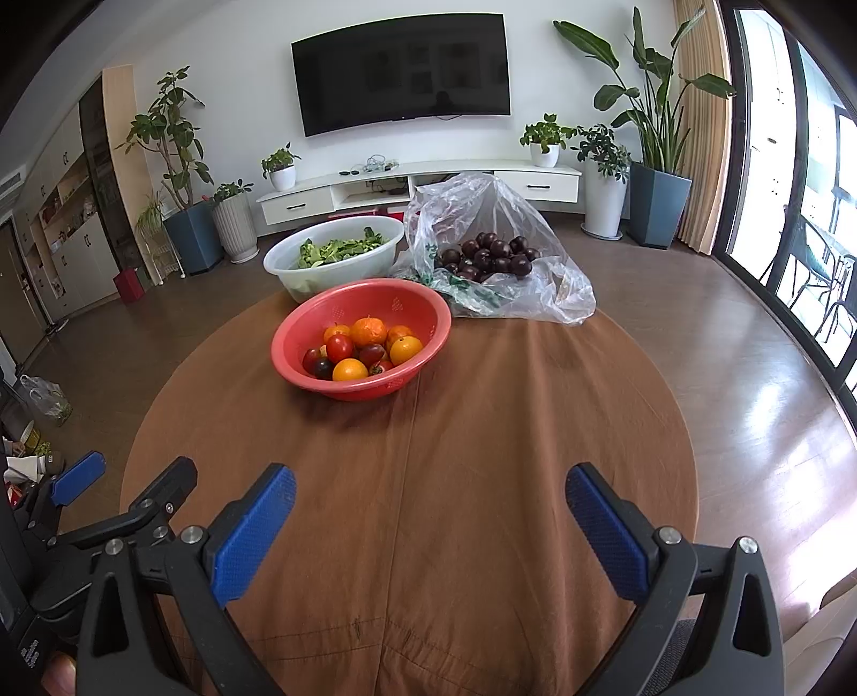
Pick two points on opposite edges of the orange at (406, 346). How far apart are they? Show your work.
Actual size: about 3.4 cm
Opposite edges: (390, 357), (418, 339)
Apparent size = sqrt((418 - 390)^2 + (357 - 339)^2) = 33 px
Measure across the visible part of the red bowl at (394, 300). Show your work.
Actual size: about 18.5 cm
Opposite edges: (276, 369), (449, 311)
Apparent size = sqrt((449 - 276)^2 + (369 - 311)^2) = 182 px
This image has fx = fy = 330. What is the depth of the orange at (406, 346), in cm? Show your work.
Depth = focal length * actual size / apparent size = 330 * 3.4 / 33 = 34.0 cm
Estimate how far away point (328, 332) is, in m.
0.38
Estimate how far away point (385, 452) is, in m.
0.29
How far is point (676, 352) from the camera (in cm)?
103.4
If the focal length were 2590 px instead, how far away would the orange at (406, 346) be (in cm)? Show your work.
Depth = focal length * actual size / apparent size = 2590 * 3.4 / 33 = 266.8 cm
